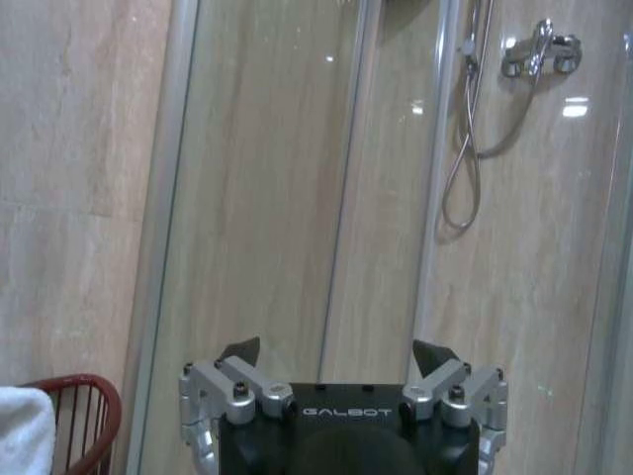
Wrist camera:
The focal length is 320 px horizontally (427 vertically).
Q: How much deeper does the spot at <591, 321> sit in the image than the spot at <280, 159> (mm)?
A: It's 432 millimetres deeper.
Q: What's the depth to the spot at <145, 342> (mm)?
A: Its depth is about 595 millimetres.
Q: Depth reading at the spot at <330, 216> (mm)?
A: About 447 millimetres.
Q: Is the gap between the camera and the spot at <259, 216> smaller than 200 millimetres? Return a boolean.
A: false
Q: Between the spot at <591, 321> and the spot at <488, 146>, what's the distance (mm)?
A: Around 503 millimetres.
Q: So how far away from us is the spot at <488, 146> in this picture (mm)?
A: Looks like 1118 millimetres.
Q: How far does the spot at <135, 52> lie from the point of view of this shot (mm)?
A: Around 574 millimetres.
